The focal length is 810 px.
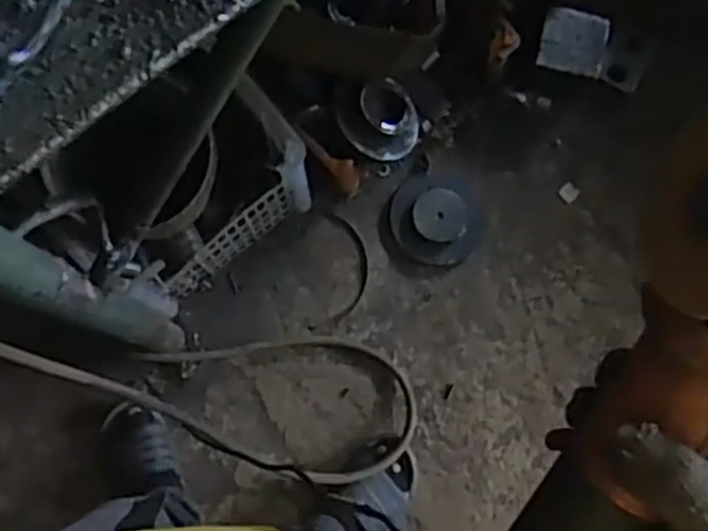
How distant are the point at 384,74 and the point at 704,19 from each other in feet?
2.059

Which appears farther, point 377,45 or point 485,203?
point 485,203

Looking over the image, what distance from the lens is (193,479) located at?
1.192 m

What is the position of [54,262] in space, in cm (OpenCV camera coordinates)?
(-24.3, -0.2, 66.1)

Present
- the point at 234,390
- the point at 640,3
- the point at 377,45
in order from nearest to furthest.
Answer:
the point at 377,45
the point at 234,390
the point at 640,3

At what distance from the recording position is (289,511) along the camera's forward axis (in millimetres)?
1159

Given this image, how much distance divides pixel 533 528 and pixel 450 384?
2.761 ft

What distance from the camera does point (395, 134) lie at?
3.758 ft

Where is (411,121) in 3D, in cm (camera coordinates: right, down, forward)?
(8.2, -20.5, 115.5)

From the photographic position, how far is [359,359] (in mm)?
1235

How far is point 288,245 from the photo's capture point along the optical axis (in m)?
1.240

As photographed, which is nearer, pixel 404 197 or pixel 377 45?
pixel 377 45

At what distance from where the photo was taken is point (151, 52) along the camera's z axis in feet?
1.177

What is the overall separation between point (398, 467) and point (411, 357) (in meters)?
0.164

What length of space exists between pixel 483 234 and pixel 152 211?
0.671 metres

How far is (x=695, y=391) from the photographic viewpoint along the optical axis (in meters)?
0.323

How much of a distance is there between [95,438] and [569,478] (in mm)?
950

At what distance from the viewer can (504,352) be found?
1.231 metres

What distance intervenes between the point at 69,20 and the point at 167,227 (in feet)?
1.995

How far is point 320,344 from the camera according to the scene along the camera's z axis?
1225mm

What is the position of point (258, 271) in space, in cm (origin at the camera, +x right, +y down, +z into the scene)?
(-14.5, 0.9, 123.5)

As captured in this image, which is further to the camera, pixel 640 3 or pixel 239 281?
pixel 640 3

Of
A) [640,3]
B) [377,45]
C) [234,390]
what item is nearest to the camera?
[377,45]
